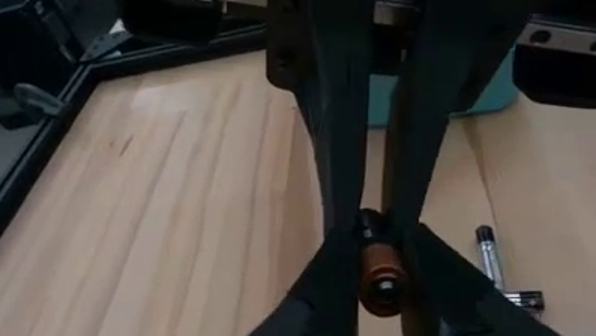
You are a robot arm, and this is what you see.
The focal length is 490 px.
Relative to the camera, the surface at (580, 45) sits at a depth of 15.3 centimetres.
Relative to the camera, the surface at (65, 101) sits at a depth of 52.6 centimetres.
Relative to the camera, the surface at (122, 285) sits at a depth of 33.8 centimetres.
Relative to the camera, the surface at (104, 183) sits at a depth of 42.8 centimetres.
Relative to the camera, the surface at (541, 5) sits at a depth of 14.8 centimetres.
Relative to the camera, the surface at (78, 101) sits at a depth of 53.8 centimetres.
